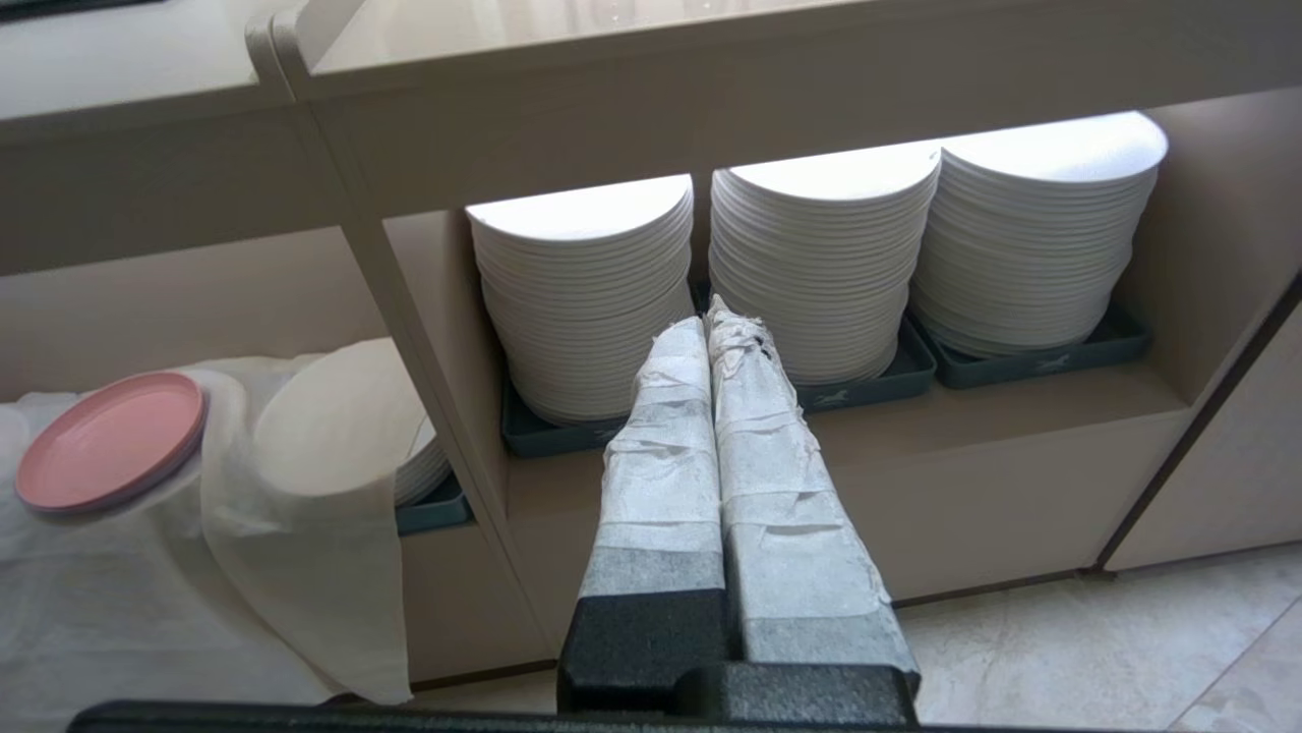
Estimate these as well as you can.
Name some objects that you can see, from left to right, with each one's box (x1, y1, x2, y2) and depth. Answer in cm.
white cloth: [0, 356, 409, 731]; 70.6 cm
pink plate: [15, 373, 205, 513]; 73.9 cm
white plate: [252, 339, 425, 495]; 75.2 cm
dark green tray: [397, 474, 473, 537]; 70.4 cm
white plate: [467, 174, 692, 241]; 63.3 cm
white plate: [471, 191, 693, 260]; 66.1 cm
dark green tray: [501, 377, 627, 458]; 76.1 cm
white plate: [730, 140, 940, 206]; 64.1 cm
dark green tray: [796, 319, 937, 413]; 78.3 cm
dark green tray: [908, 301, 1152, 389]; 78.5 cm
white plate: [942, 112, 1168, 185]; 67.3 cm

